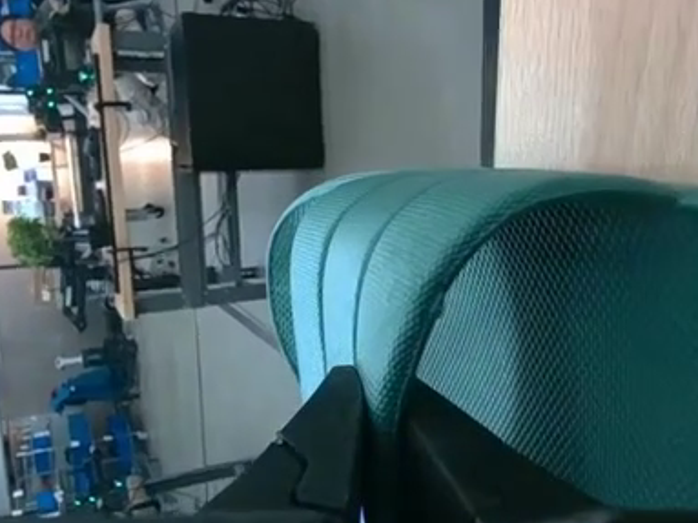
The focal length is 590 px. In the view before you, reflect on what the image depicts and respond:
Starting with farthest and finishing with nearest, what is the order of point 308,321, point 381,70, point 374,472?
1. point 381,70
2. point 308,321
3. point 374,472

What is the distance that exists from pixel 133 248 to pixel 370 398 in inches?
104.28

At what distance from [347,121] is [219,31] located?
58.6cm

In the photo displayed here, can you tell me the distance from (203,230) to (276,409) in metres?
1.11

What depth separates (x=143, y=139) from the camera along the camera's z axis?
2.73 meters

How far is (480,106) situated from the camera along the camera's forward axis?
1638 millimetres

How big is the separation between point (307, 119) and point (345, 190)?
2343 mm

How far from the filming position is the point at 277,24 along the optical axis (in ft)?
7.64

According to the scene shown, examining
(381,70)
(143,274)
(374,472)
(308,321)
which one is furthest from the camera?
(143,274)

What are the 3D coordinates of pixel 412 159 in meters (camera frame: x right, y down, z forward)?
(0.200, -0.326, 1.930)

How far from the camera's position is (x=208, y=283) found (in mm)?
2825

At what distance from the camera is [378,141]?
2.10 m

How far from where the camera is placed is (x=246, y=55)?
2.29 m

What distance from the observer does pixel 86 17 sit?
263.6 centimetres

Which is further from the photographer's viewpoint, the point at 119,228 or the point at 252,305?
the point at 252,305

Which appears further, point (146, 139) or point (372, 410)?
point (146, 139)

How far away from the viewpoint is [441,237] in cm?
9.2

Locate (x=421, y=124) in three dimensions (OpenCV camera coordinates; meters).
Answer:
(0.222, -0.423, 1.872)

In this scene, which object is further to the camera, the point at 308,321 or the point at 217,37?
the point at 217,37

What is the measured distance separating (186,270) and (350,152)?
95.8cm

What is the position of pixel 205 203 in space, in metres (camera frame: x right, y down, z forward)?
(-0.713, -0.286, 2.892)

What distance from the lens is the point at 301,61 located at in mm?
2381

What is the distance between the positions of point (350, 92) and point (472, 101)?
26.91 inches
